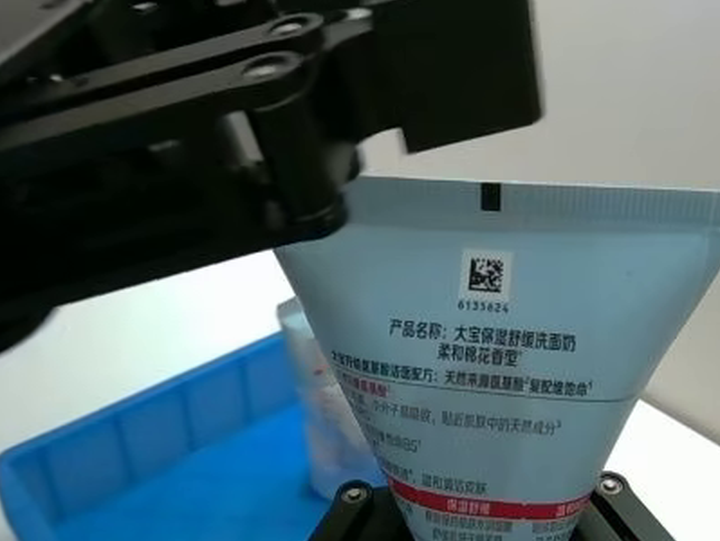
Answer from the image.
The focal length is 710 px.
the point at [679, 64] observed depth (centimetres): 45.9
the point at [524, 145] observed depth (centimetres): 58.9
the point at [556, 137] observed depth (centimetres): 56.0
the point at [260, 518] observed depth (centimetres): 47.6
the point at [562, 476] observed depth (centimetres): 11.4
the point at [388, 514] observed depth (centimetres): 14.1
